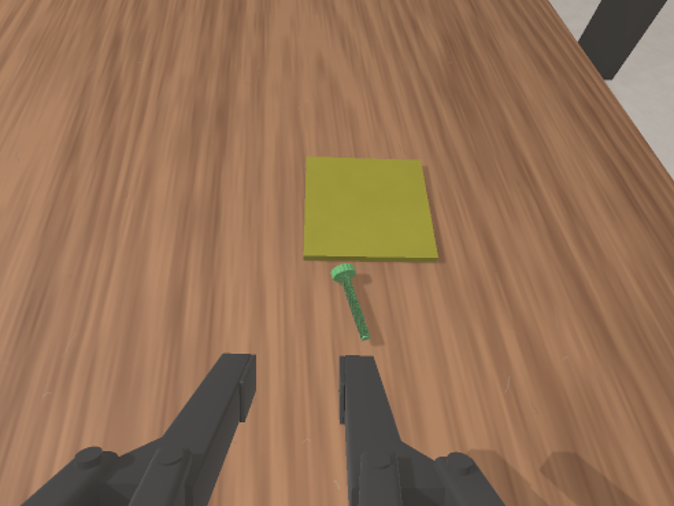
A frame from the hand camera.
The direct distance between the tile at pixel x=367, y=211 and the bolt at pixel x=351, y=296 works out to 0.065 metres.
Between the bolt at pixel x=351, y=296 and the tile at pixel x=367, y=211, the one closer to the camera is the bolt.
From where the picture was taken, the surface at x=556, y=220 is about 0.298 metres away.
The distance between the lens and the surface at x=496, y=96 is 0.366 metres.
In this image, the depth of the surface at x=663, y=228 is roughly 0.300 metres.
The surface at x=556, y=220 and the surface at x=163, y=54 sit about 0.348 metres from each other.
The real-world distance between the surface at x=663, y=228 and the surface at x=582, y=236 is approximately 0.062 metres.
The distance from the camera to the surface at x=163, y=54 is 0.368 metres.
